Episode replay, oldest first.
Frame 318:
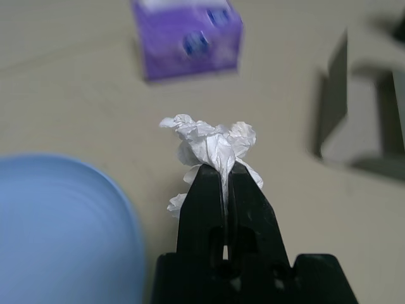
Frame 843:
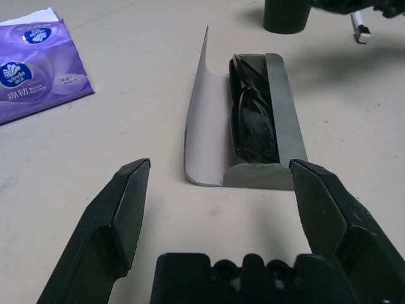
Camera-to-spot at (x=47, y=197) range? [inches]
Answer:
7.0 inches
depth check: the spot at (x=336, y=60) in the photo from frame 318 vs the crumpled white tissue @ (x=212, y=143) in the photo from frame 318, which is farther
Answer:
the spot at (x=336, y=60) in the photo from frame 318
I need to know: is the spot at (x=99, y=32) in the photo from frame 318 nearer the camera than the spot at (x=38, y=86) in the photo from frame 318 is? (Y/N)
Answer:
N
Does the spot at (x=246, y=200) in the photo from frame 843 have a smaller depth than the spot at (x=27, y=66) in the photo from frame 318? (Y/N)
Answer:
Y
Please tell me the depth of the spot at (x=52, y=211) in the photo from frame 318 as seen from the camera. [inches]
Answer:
7.1 inches
